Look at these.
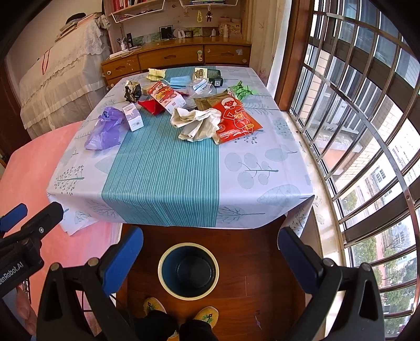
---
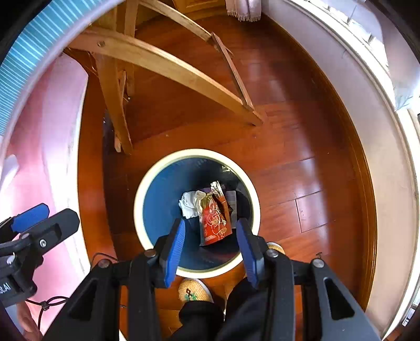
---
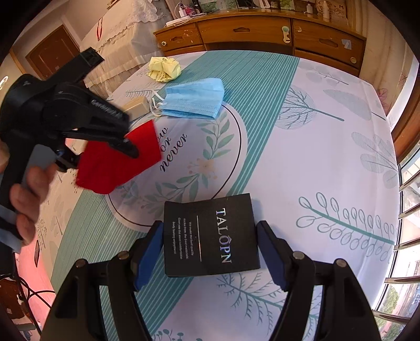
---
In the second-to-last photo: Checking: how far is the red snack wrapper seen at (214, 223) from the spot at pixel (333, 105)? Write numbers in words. sixty-seven centimetres
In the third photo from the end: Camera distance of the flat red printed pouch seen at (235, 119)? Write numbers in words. thirty-three centimetres
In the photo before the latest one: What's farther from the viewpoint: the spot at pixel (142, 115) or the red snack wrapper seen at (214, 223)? the spot at pixel (142, 115)
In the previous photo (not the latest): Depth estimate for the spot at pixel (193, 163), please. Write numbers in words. thirty-three centimetres
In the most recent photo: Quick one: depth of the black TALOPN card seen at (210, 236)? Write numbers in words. eleven centimetres
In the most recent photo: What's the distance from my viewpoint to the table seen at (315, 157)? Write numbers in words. thirteen centimetres
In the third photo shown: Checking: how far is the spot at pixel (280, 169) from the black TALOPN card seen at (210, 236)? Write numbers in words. nine centimetres
